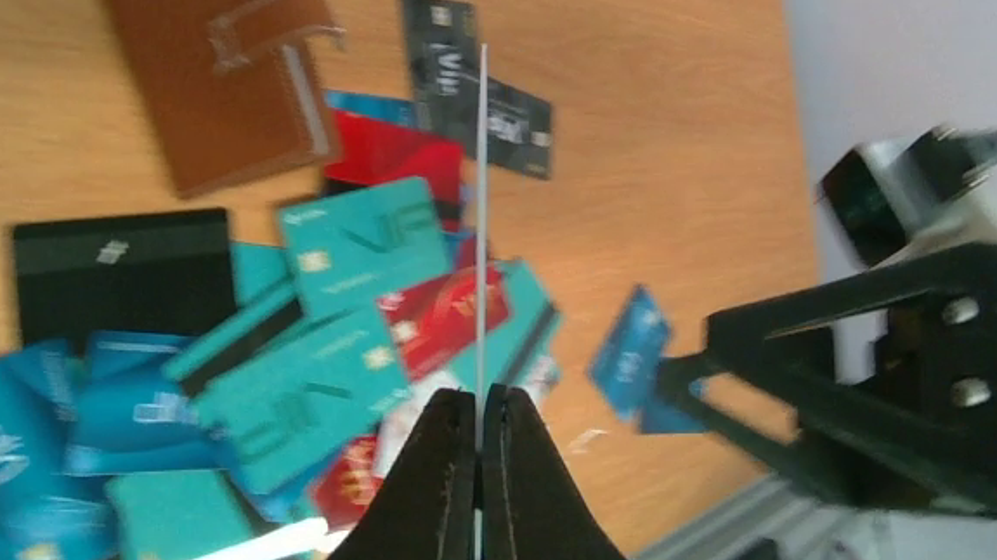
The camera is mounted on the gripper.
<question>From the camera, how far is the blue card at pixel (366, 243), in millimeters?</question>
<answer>The camera is 338 millimeters from the blue card at pixel (366, 243).</answer>
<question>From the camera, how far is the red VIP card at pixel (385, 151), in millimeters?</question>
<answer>The camera is 358 millimeters from the red VIP card at pixel (385, 151).</answer>
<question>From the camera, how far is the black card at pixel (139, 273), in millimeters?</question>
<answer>The camera is 277 millimeters from the black card at pixel (139, 273).</answer>
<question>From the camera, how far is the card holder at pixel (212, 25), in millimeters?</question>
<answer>The camera is 261 millimeters from the card holder at pixel (212, 25).</answer>
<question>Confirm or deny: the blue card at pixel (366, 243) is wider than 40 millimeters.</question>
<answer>yes</answer>
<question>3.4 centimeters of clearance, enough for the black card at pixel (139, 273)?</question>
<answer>no</answer>
